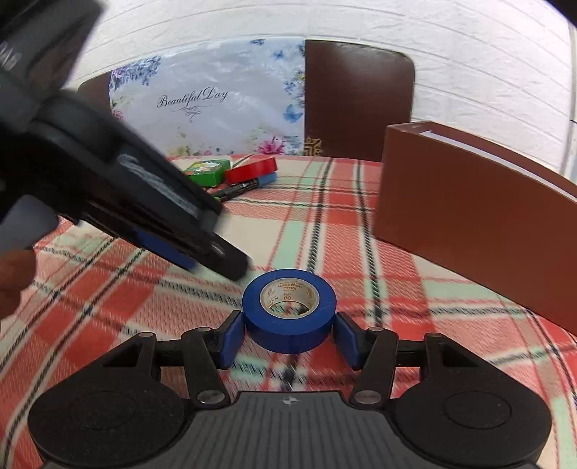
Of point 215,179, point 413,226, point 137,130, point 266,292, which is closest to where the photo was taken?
point 266,292

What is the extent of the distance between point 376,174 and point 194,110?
0.379 meters

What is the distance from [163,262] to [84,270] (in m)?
0.085

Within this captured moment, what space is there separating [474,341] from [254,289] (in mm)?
147

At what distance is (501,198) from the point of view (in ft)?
0.490

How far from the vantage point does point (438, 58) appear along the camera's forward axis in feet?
1.185

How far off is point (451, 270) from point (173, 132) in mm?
565

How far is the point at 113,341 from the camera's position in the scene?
0.138m

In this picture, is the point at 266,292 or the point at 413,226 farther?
the point at 413,226

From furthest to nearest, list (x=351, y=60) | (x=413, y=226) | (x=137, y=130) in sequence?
(x=137, y=130) > (x=351, y=60) > (x=413, y=226)

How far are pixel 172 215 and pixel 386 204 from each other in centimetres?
19.0

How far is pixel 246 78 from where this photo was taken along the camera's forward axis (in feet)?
1.397

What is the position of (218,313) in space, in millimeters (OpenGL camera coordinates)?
(-48, -39, -167)

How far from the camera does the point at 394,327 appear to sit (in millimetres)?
159

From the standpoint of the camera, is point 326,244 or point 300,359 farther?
point 326,244

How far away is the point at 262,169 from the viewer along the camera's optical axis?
12.68 inches

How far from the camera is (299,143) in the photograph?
486mm

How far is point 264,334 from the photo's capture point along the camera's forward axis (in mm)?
122

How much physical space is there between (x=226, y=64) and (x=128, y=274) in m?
0.441

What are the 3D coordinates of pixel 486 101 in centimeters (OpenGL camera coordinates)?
(40.6, 32.1, -38.2)

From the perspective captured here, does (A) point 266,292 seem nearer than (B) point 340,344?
No

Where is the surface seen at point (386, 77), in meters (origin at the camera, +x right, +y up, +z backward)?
(0.171, 0.323, -0.391)

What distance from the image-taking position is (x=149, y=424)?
0.042 metres
